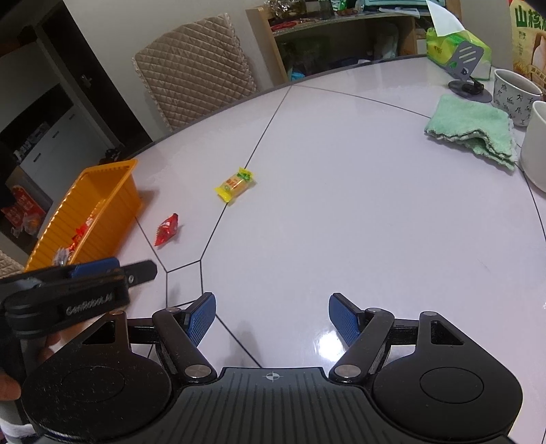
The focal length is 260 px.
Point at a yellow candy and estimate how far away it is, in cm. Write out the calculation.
Location: (235, 183)
Edges: (220, 198), (251, 172)
Size in pixels = √((251 − 220)² + (198 − 172)²) = 40 px
True size ≈ 4.8 cm
Distance from the camera = focal length × true size / size in pixels = 260 × 4.8 / 40 = 31.2 cm
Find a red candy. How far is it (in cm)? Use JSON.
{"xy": [166, 230], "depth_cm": 27.6}
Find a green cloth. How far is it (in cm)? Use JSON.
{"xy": [473, 132], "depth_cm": 20.6}
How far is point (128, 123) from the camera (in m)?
2.46
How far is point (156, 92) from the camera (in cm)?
86.1
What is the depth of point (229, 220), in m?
0.28
